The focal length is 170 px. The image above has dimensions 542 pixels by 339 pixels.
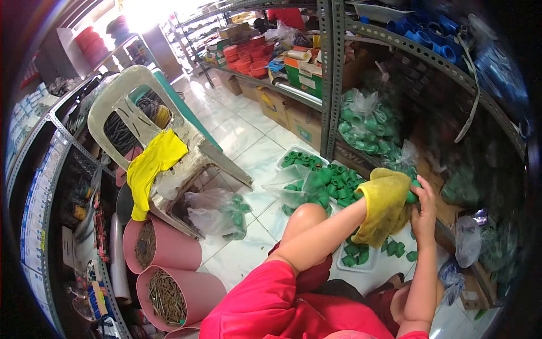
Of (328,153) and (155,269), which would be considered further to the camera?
(328,153)

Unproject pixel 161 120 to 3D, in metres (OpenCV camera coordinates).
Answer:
(-1.005, -0.475, 1.269)

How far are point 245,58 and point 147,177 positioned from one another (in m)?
0.881

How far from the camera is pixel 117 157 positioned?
56.6 cm

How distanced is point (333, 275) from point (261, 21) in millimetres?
2911

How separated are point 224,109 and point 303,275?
163.8 centimetres

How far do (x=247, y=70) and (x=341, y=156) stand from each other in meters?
0.754

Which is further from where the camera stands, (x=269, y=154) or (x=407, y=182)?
(x=269, y=154)

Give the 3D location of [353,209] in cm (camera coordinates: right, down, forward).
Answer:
(16.5, 7.2, 32.7)

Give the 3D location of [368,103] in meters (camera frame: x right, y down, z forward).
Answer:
(0.333, -0.246, 0.511)

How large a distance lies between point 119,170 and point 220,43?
1.197m

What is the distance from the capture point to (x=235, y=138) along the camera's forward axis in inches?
50.82

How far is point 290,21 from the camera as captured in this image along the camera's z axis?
1.608 metres

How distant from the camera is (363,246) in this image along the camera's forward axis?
2.306ft

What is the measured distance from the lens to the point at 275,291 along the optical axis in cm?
21.2

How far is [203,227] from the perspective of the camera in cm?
65.9

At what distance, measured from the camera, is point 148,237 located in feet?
2.176

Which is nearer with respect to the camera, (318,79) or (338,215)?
(338,215)

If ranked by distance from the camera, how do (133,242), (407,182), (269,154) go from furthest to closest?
(269,154) → (133,242) → (407,182)

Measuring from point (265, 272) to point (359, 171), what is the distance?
741mm

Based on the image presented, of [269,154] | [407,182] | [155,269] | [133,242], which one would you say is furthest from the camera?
[269,154]

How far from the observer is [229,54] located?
2.990 ft

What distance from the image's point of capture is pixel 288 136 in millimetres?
1147
